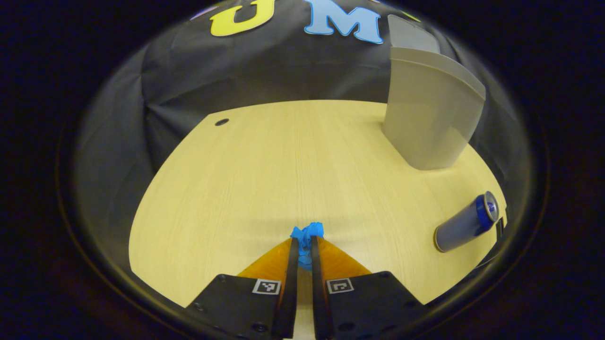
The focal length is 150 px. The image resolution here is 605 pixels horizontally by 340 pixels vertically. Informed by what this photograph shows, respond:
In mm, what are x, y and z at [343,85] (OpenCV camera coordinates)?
(187, -442, 565)

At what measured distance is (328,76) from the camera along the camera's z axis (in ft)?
1.736

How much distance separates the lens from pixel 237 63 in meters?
0.429

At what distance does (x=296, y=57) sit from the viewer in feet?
1.474

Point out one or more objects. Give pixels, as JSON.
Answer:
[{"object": "blue crumpled paper", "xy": [307, 236]}, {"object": "garbage bin", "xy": [427, 113]}, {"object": "desk", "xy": [264, 165]}, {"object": "pop can", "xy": [465, 222]}]

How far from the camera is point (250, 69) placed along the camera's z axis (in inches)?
18.39

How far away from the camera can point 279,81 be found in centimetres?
52.9

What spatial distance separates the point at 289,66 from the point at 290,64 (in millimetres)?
11

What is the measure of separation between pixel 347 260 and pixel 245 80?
718 mm

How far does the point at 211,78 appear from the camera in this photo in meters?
0.456

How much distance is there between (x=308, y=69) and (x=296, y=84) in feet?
0.316

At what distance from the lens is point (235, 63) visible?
1.407ft

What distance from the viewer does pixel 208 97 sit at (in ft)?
1.719

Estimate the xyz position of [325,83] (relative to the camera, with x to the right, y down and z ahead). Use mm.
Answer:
(102, -440, 554)
